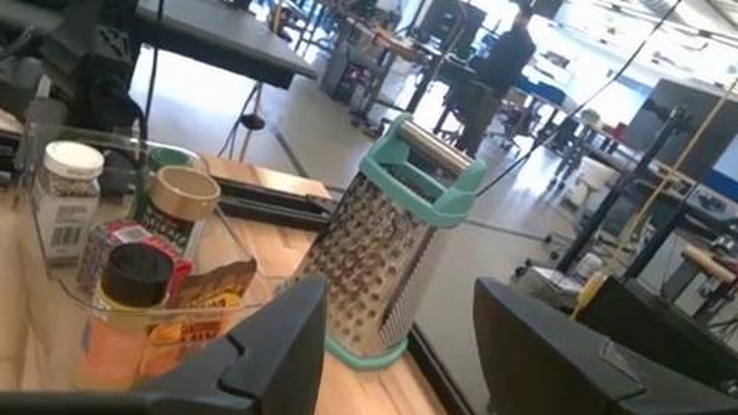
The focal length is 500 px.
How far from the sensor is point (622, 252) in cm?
299.0

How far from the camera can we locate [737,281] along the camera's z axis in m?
2.20

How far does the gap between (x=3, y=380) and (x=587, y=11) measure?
566.3cm

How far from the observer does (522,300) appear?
0.09 meters

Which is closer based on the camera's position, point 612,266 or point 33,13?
point 33,13

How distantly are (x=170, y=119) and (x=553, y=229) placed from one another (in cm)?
344.8

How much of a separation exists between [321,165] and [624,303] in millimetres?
2157

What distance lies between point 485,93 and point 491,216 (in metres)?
1.10

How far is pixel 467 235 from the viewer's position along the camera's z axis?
374.4cm

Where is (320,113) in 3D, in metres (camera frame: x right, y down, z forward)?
(-0.472, -0.910, 4.846)

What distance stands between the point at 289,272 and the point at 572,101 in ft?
16.18

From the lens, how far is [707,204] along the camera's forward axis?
2.83 m

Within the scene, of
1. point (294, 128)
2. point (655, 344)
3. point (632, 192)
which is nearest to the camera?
point (655, 344)

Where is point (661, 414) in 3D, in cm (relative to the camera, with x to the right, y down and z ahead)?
(3.2, 2.3, 5.5)

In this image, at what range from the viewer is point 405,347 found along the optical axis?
23.44 inches

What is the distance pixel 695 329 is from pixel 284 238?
7.469ft

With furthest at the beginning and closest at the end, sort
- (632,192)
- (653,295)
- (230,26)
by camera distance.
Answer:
1. (632,192)
2. (653,295)
3. (230,26)

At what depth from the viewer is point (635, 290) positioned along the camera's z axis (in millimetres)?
2405

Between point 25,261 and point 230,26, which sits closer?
point 25,261

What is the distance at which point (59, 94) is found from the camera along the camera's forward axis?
530 millimetres

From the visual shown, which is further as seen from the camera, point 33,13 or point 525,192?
point 525,192

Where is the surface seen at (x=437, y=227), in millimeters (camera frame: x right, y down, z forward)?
(66, 19, 487)

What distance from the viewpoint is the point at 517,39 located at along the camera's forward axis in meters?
4.39
